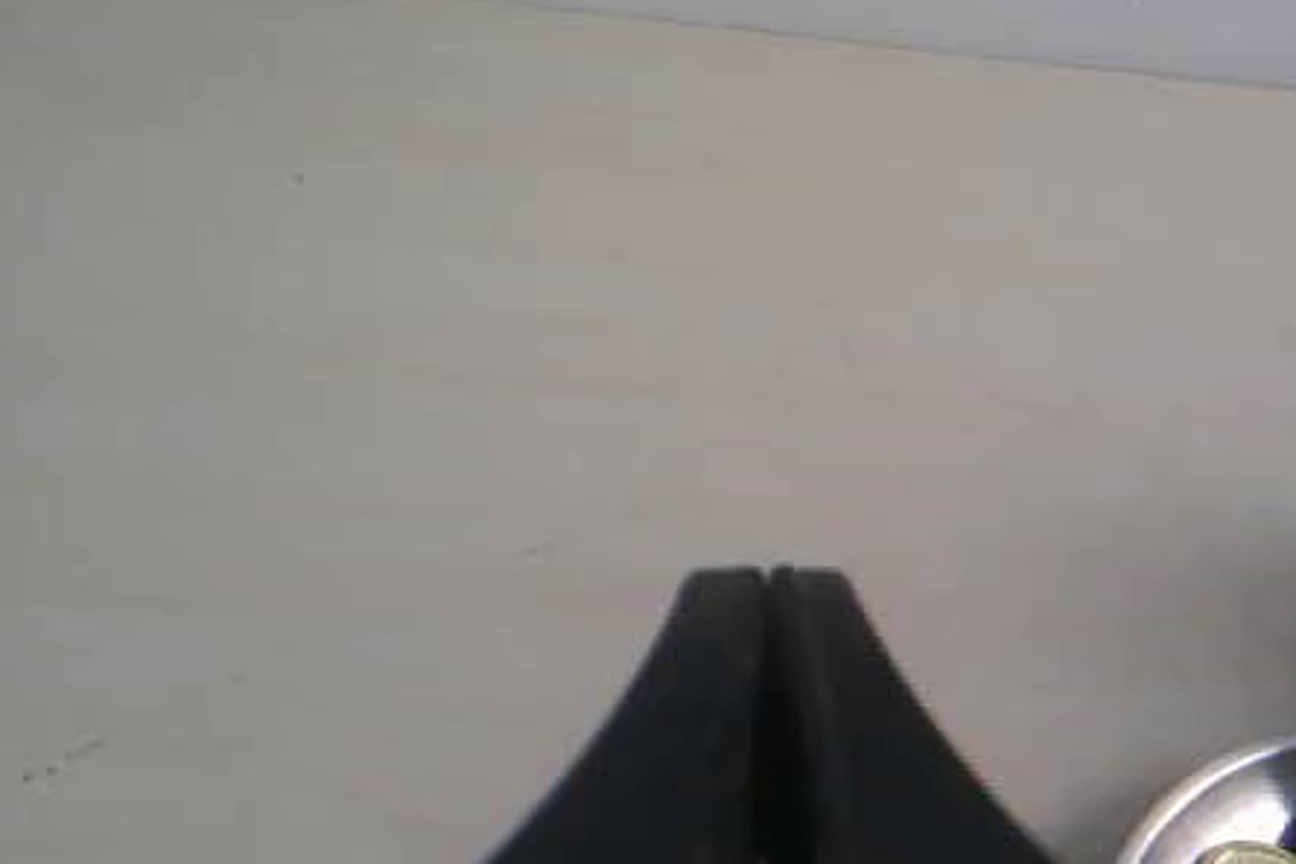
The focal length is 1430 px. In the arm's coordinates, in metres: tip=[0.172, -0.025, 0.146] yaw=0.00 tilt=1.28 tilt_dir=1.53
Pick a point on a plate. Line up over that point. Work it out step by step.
Plate: pixel (1247, 795)
Where the gripper would land: below the picture
Offset right in the picture ≈ 0.130 m
Offset up in the picture ≈ 0.115 m
Picture right, in the arm's axes = (cos(yaw), sin(yaw)) = (cos(0.00), sin(0.00)) = (1.000, 0.000)
Picture up, in the arm's axes = (-sin(yaw), cos(yaw)) = (0.000, 1.000)
Move = offset right × picture right + offset up × picture up = 0.130 × (1.000, 0.000) + 0.115 × (0.000, 1.000) = (0.130, 0.115) m
Target = tip + move = (0.172, -0.025) + (0.130, 0.115) = (0.302, 0.090) m
Length of the move = √(0.130² + 0.115²) = 0.174 m
Already lined up (within 0.02 m)? 0.174 ≥ 0.02, so no
